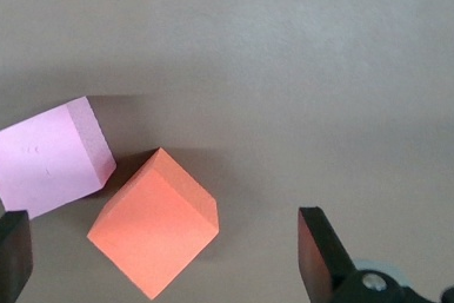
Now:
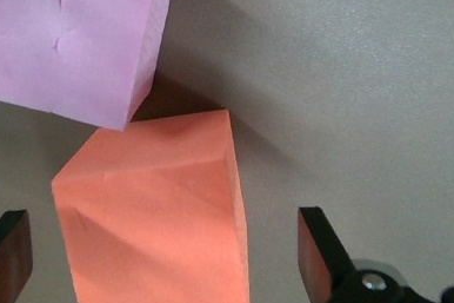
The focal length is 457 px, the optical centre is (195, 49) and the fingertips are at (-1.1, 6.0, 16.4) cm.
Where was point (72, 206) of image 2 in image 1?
[103, 240]
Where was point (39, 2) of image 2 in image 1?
[28, 158]
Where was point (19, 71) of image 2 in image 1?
[38, 195]
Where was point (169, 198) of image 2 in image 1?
[144, 203]
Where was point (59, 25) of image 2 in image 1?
[43, 161]
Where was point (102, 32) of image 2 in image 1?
[63, 150]
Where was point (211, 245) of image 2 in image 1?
[177, 211]
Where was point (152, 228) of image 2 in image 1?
[145, 223]
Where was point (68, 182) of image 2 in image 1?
[94, 229]
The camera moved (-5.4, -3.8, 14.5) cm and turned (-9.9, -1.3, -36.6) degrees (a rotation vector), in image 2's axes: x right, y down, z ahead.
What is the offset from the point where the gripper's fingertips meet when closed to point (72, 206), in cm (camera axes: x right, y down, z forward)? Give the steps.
Same point in image 1: (103, 240)
Lens distortion: small
Corrected for the turn = (103, 240) rotated by (9.9, 1.3, 36.6) degrees = (49, 74)
Shift in y = 74 - 206 = -132 px
Pixels from centre = 74 - 49 = 25 px
Depth = (focal length * move down - pixels from centre * move ahead) / shift = (457 * (-3.8) - 25 * 14.5) / (-132) = (-1736.6 - 362.5) / (-132) = -2099.1 / (-132) = 15.9 cm
Right of the camera = (x - centre x) * depth / focal length = (72 - 195) * 15.9 / 457 = -4.3 cm
Down from the camera = (y - centre y) * depth / focal length = (206 - 49) * 15.9 / 457 = 5.5 cm
Offset = (right, down, depth) - fingertips = (-4.3, 5.5, 15.9) - (-1.1, 6.0, 16.4) = (-3.2, -0.5, -0.5) cm
If I closed now, would that point be between the fingertips? maybe
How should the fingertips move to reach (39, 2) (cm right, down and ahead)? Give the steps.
Same point in image 1: (28, 158)
Lens distortion: small
Corrected for the turn = (28, 158) rotated by (9.9, 1.3, 36.6) degrees = (33, -33)
Shift in y = -33 - 2 = -35 px
Pixels from centre = -33 - 49 = -82 px
Depth = (focal length * move down - pixels from centre * move ahead) / shift = (457 * (-3.8) - (-82) * 14.5) / (-35) = (-1736.6 - (-1189)) / (-35) = -547.6 / (-35) = 15.6 cm
Right of the camera = (x - centre x) * depth / focal length = (39 - 195) * 15.6 / 457 = -5.3 cm
Down from the camera = (y - centre y) * depth / focal length = (2 - 49) * 15.6 / 457 = -1.6 cm
Offset = (right, down, depth) - fingertips = (-5.3, -1.6, 15.6) - (-1.1, 6.0, 16.4) = (-4.2, -7.6, -0.8) cm
If I closed now, would that point be between the fingertips? no
